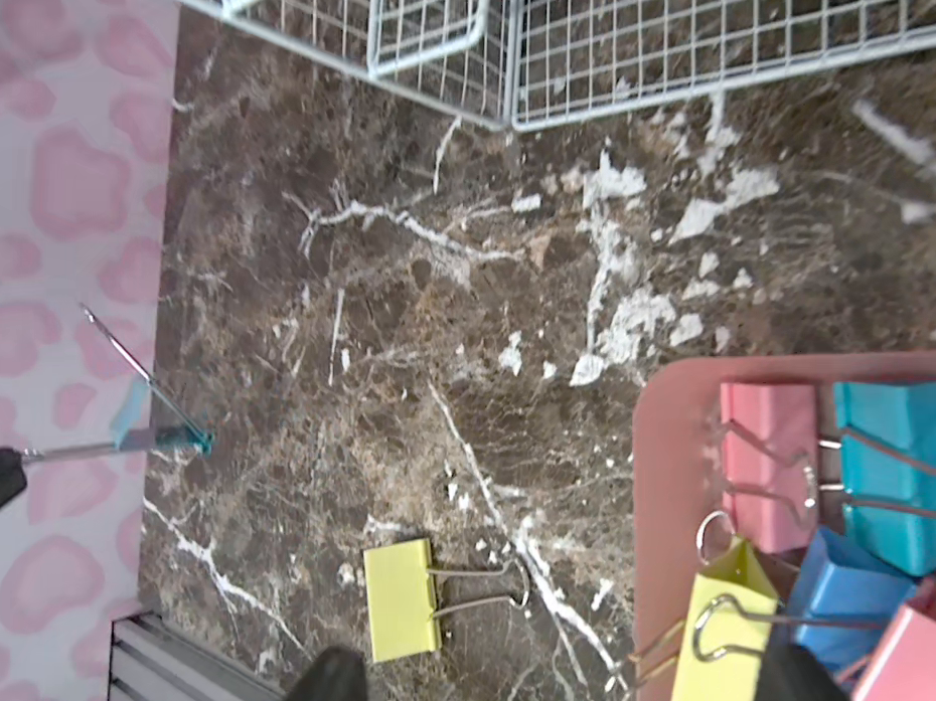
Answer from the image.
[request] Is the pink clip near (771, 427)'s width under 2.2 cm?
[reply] Nope.
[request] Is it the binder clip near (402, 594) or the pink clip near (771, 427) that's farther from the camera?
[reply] The binder clip.
